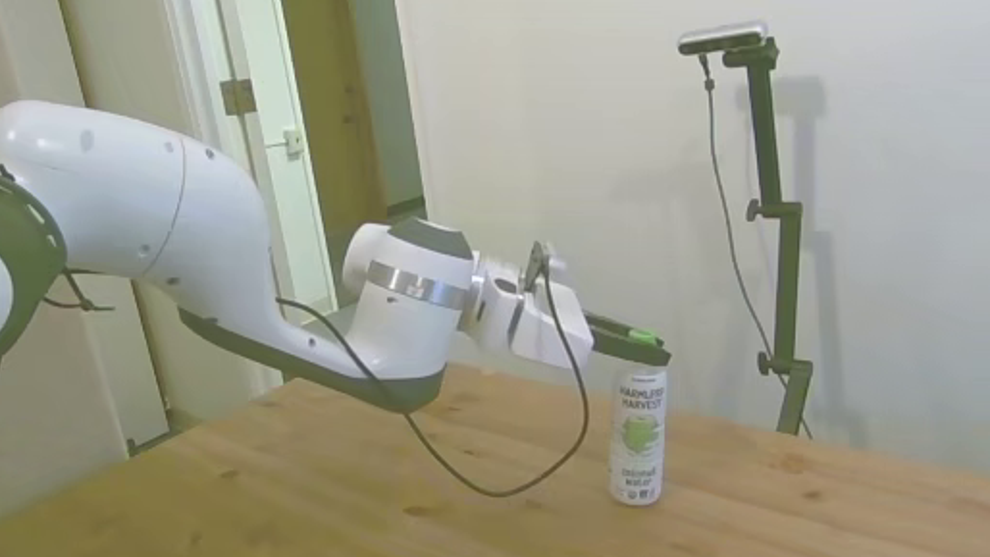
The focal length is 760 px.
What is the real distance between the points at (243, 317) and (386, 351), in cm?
14.3
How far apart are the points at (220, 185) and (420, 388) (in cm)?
26.0
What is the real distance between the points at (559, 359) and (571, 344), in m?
0.02
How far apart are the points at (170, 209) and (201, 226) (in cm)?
2.3
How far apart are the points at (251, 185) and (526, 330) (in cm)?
29.5
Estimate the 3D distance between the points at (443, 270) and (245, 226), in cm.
19.3
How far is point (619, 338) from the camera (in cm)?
79.4
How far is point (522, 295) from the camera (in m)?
0.76
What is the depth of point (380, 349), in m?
0.68
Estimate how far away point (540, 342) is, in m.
0.72
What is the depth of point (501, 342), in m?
0.74
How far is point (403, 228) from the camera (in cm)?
69.9
